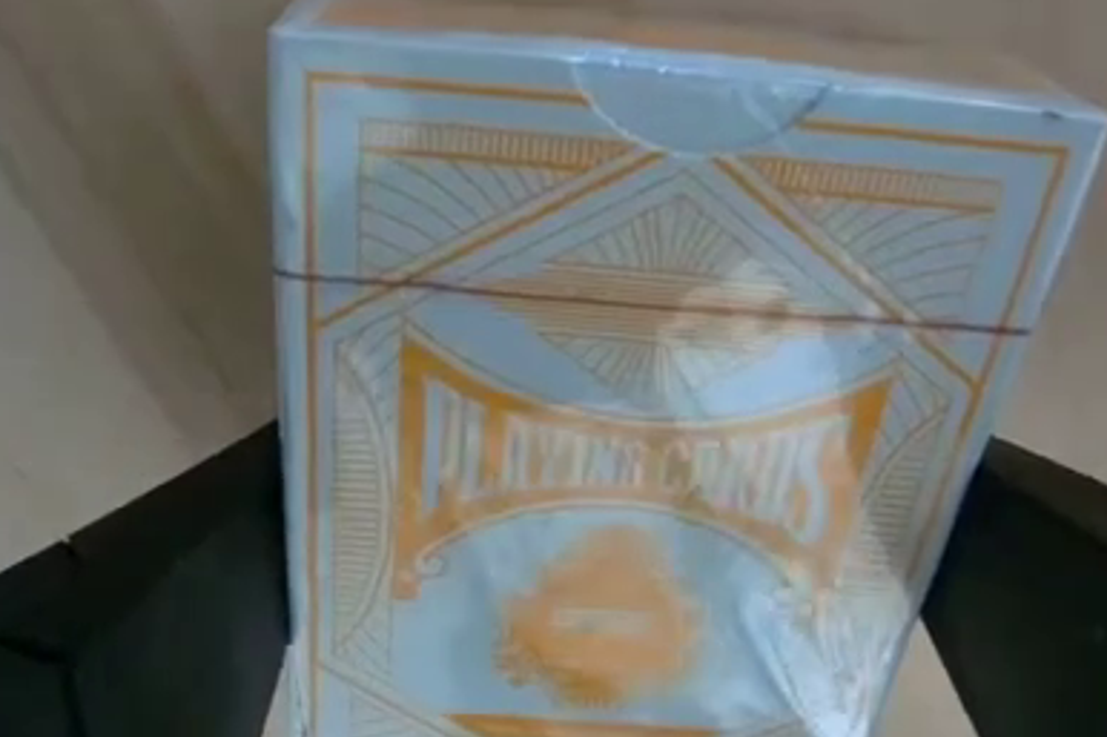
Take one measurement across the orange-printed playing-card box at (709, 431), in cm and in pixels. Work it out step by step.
Physical size: about 6.3 cm
Endpoints: (285, 395), (976, 455)
Size in pixels = sqrt((976 - 285)^2 + (455 - 395)^2) = 694 px
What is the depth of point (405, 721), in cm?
9.8
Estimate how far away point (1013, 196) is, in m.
0.074
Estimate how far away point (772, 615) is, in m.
0.093
